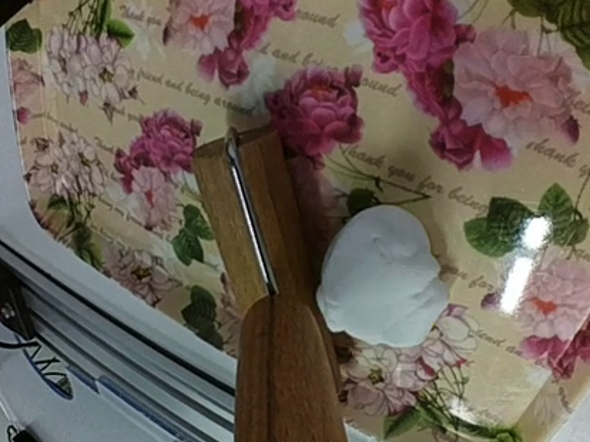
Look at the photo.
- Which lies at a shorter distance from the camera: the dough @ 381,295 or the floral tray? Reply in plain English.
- That's the floral tray.
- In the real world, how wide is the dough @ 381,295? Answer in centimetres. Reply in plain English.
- Around 4.0 centimetres across.
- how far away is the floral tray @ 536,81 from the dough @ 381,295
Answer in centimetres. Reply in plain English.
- I'd say 7.7 centimetres.
